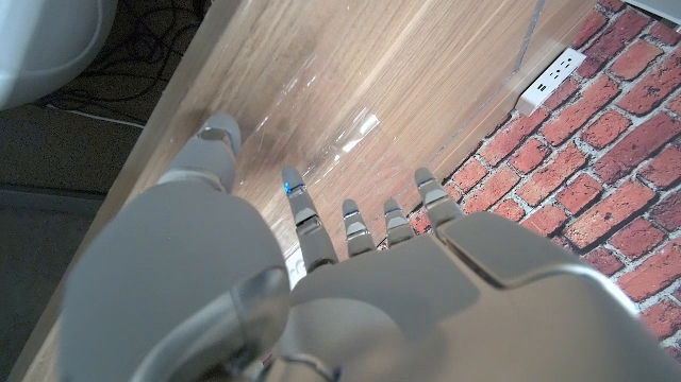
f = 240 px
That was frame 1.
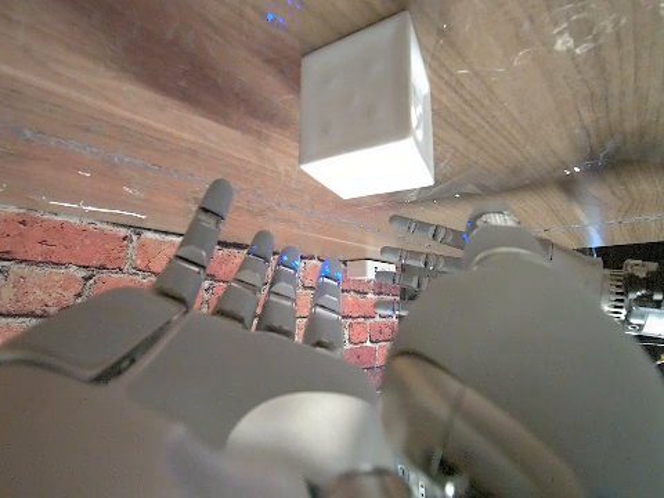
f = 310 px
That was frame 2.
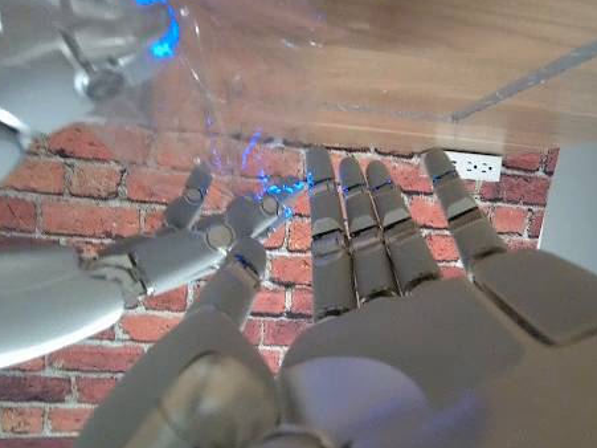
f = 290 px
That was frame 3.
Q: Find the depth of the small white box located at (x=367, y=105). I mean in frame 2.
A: approximately 13.6 centimetres
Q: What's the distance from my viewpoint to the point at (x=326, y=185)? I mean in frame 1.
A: approximately 29.0 centimetres
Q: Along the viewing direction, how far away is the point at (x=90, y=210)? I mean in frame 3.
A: approximately 64.2 centimetres
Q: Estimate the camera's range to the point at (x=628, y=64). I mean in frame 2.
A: approximately 17.1 centimetres
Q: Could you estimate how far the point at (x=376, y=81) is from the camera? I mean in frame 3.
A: approximately 24.4 centimetres
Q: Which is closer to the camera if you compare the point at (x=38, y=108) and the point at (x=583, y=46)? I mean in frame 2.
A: the point at (x=583, y=46)
